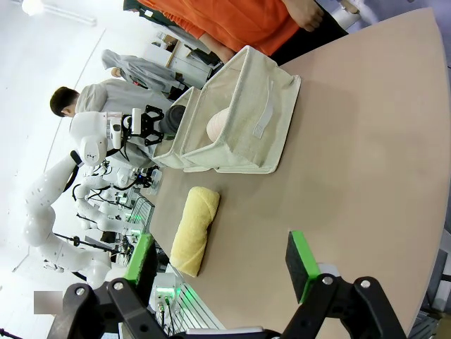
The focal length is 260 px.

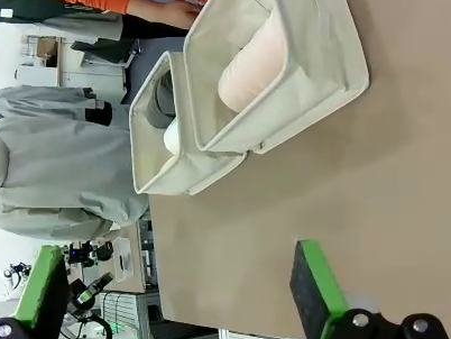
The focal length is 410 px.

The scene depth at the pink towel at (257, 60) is 0.58 m.
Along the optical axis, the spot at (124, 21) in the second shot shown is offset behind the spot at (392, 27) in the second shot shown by 1.88 m.
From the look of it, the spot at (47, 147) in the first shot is 4.10 m from the camera.
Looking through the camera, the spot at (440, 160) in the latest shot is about 0.40 m away.
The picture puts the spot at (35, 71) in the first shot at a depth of 3.78 m.
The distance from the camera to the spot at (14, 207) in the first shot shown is 3.75 m.
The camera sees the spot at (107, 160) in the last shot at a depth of 1.51 m.
